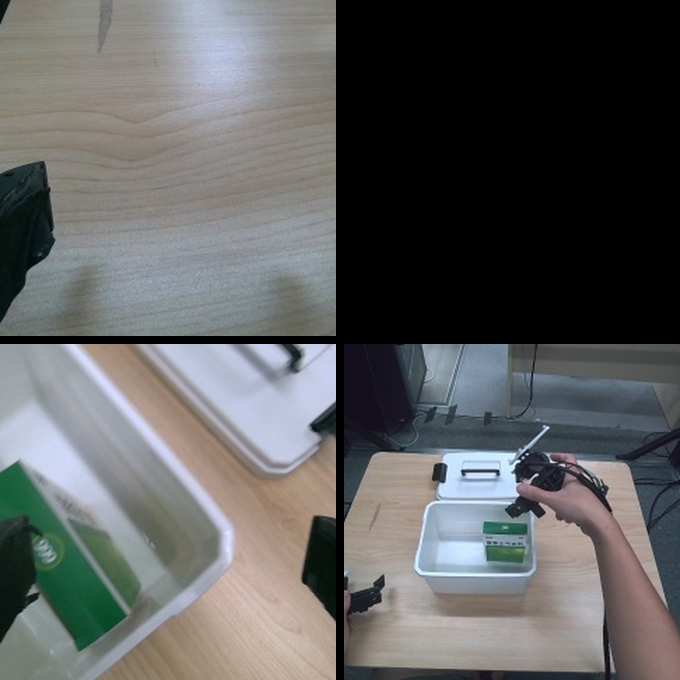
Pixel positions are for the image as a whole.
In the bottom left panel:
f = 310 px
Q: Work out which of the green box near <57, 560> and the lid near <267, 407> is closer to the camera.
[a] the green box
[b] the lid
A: a
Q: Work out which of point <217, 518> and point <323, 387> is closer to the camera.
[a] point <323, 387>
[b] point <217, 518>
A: b
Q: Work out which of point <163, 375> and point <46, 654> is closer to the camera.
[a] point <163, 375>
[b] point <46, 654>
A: b
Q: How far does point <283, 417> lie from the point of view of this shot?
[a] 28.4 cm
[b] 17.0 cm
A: a
